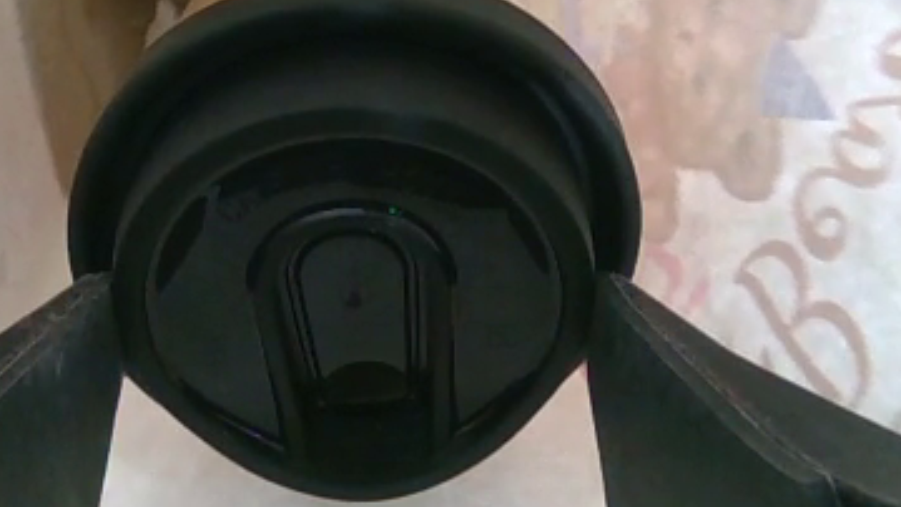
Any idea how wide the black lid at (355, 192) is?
7.7 centimetres
